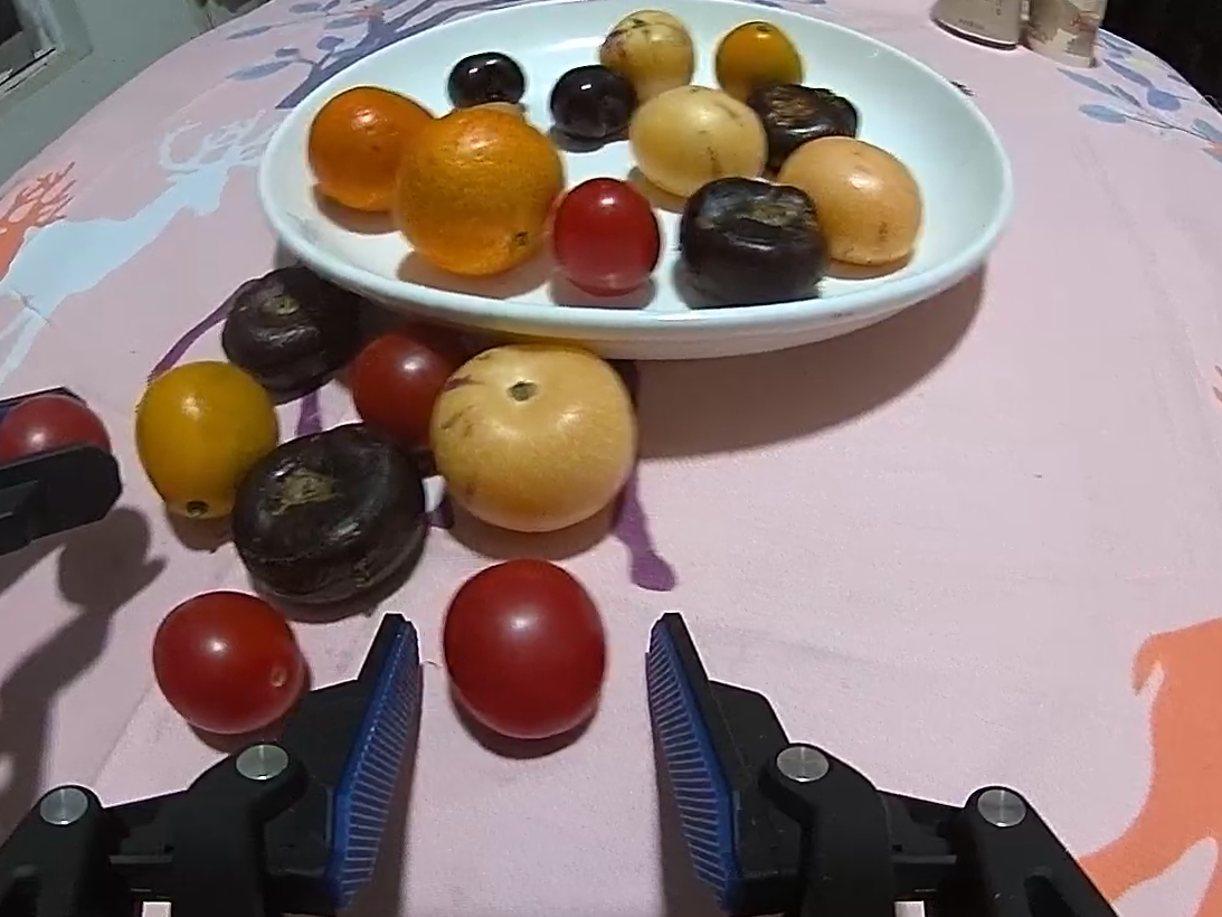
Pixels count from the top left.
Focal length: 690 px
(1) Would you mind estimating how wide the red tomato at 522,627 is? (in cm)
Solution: approx. 2.7 cm
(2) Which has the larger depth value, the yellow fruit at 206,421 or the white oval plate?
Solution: the white oval plate
